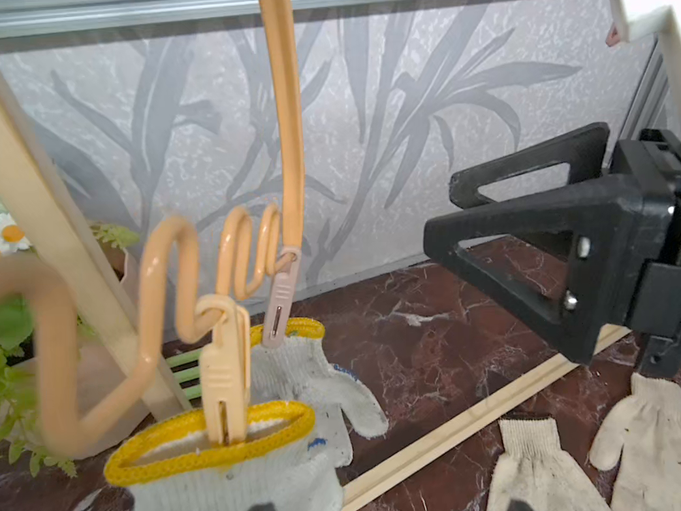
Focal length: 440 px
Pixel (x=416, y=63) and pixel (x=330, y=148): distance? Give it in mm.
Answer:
Around 149 millimetres.
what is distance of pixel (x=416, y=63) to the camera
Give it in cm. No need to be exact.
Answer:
Approximately 57 centimetres.
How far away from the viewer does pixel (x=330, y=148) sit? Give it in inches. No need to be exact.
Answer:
23 inches.
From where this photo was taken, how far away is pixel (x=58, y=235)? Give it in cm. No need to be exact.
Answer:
It's about 18 centimetres away.
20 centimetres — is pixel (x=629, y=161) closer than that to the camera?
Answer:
Yes
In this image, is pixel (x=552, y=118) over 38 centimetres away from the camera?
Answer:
Yes
